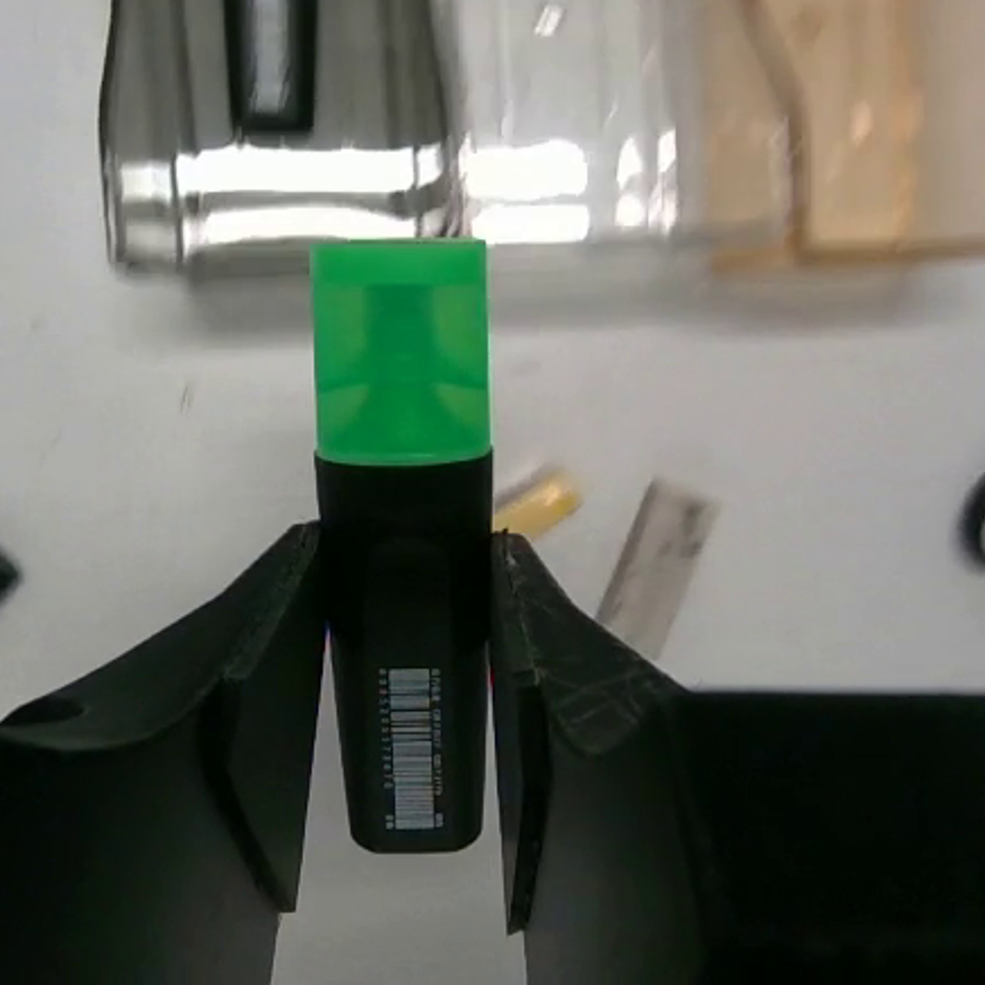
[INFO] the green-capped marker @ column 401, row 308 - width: 0.025 meters
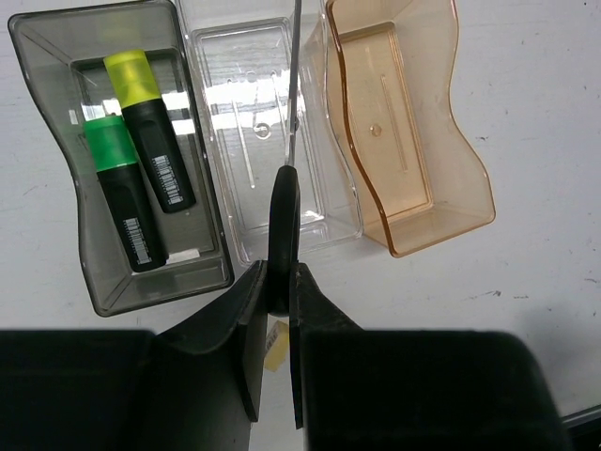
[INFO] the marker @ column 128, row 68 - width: 0.026 meters
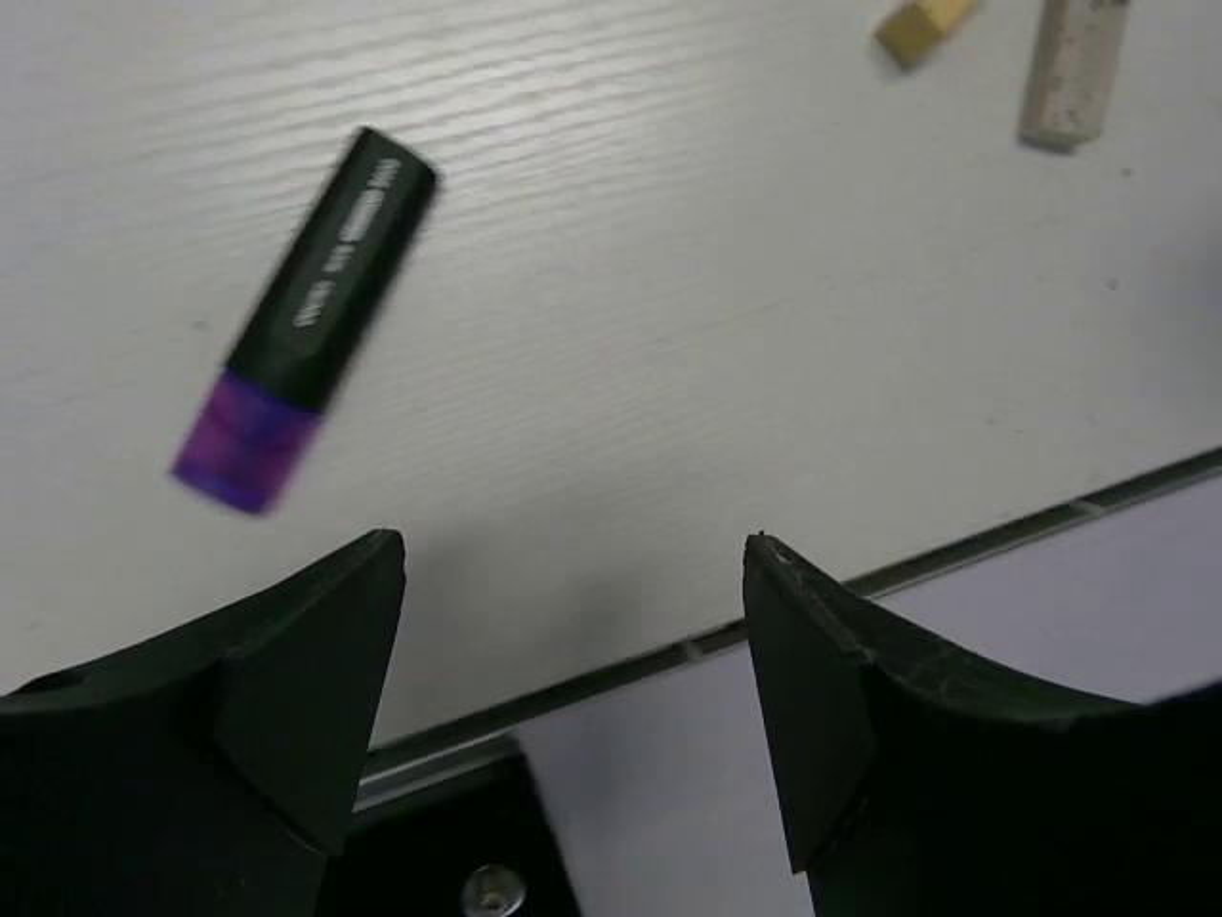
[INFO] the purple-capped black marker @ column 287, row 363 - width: 0.026 meters
